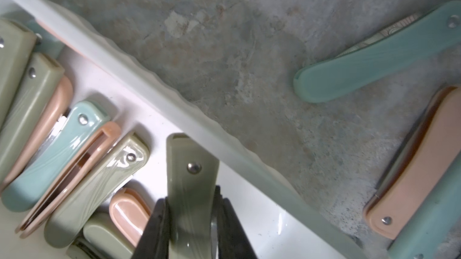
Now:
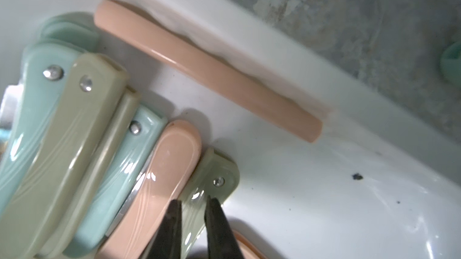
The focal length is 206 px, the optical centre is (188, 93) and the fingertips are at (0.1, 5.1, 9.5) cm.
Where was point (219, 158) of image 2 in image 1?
[133, 138]
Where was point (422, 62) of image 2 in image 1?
[282, 79]
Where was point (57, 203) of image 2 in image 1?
out of view
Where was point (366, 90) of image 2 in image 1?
[243, 95]
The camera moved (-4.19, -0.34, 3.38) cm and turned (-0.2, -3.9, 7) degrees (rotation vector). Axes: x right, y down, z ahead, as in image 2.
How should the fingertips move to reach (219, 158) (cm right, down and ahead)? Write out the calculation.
Same point in image 1: (133, 138)
Lens distortion: small
Without the rotation = (133, 138) rotated by (0.2, 3.9, -7) degrees = (153, 142)
Shift in x = 153 − 219 = -66 px
Pixels from centre = 153 − 188 = -35 px
Depth = (focal length × move right − pixels from centre × move ahead) / shift = (206 × (-4.19) − (-35) × 3.38) / (-66) = (-863.14 − (-118.3)) / (-66) = -744.84 / (-66) = 11.3 cm
Right of the camera ≈ 1.7 cm
Down from the camera ≈ 3.4 cm
From the fingertips = (right, down, depth) − fingertips = (1.7, 3.4, 11.3) − (0.1, 5.1, 9.5) = (1.6, -1.7, 1.8) cm
Between the fingers? no
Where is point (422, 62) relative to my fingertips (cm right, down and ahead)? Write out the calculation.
Same point in image 1: (282, 79)
Lens distortion: small
Without the rotation = (282, 79) rotated by (0.2, 3.9, -7) degrees = (297, 65)
Shift in x = 297 − 422 = -125 px
Pixels from centre = 297 − 188 = 109 px
Depth = (focal length × move right − pixels from centre × move ahead) / shift = (206 × (-4.19) − 109 × 3.38) / (-125) = (-863.14 − 368.42) / (-125) = -1231.56 / (-125) = 9.9 cm
Right of the camera = (x − centre x) × depth / focal length = (422 − 188) × 9.9 / 206 = 11.2 cm
Down from the camera = (y − centre y) × depth / focal length = (62 − 93) × 9.9 / 206 = -1.5 cm
From the fingertips = (right, down, depth) − fingertips = (11.2, -1.5, 9.9) − (0.1, 5.1, 9.5) = (11.1, -6.6, 0.4) cm
Between the fingers? no
